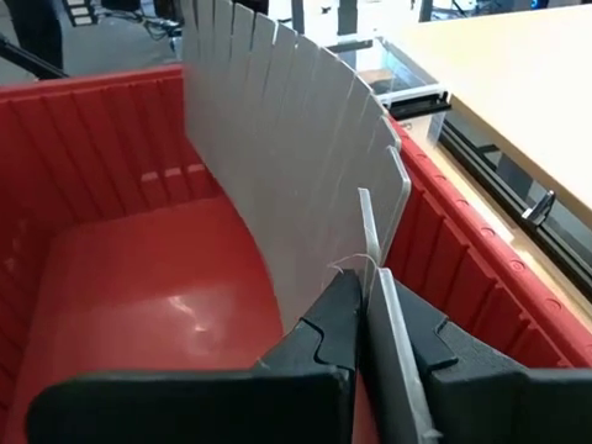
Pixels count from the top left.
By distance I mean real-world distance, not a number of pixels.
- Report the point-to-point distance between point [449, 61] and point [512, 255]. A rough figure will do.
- Estimated: 76 cm.
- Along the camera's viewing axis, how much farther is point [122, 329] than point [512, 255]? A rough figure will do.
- I'd say 18 cm.
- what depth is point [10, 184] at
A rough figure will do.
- That's 49 cm.
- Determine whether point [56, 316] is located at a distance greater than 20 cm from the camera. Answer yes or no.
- yes
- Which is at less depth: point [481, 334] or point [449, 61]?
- Point [481, 334], it seems.
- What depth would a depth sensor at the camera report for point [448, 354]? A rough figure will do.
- Maybe 6 cm.
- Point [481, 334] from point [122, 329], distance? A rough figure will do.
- About 36 cm apart.
